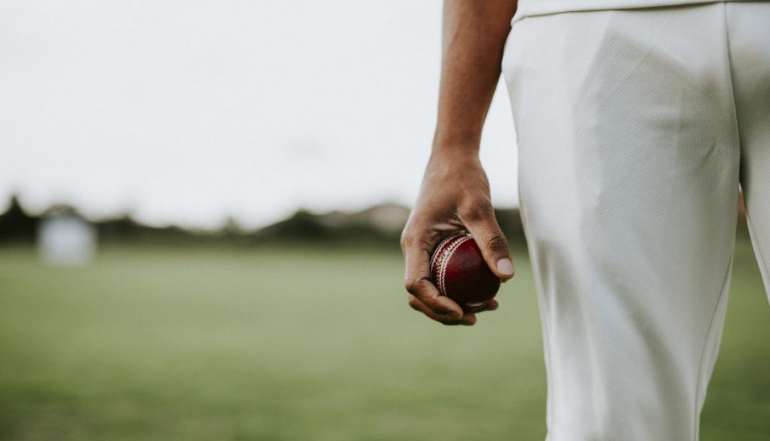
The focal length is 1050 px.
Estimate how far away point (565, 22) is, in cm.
75.5
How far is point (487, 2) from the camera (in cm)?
84.4
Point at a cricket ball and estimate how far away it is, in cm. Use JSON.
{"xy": [462, 273], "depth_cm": 96.7}
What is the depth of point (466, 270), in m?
0.962
